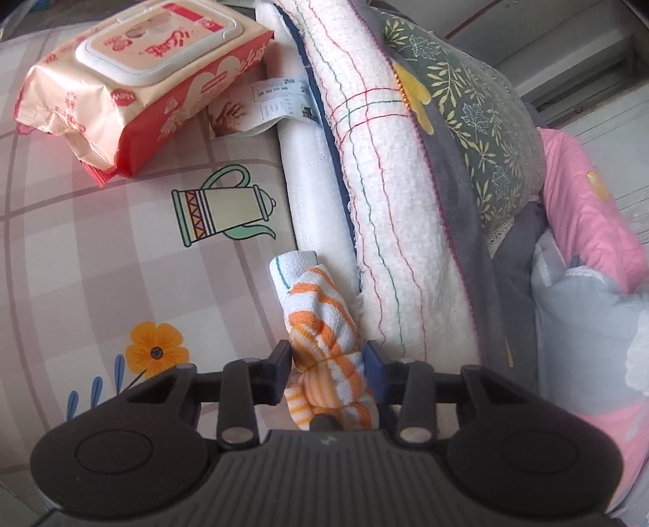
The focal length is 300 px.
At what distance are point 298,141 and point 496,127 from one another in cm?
20.8

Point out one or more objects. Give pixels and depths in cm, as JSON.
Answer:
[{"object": "folded white blanket", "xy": [390, 211], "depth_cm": 17.0}]

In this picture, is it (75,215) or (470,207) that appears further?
(470,207)

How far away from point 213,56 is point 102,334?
6.95 inches

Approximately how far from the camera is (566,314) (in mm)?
262

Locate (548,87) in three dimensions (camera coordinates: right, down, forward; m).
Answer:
(2.287, -1.996, 2.076)

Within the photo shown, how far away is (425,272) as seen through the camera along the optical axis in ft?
0.544

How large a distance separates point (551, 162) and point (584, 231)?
0.207 m

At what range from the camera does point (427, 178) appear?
17.2cm

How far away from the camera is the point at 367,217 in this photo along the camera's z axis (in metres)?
0.175

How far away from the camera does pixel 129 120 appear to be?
112 mm

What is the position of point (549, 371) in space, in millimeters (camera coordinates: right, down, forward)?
(263, 110, 282)

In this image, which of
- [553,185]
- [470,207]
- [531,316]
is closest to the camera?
[470,207]

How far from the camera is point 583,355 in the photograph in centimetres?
23.6

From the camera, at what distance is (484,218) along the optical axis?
9.62 inches

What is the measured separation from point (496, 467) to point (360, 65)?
22.4cm

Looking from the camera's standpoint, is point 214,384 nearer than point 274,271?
Yes

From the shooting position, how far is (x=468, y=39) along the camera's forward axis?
1.552 meters
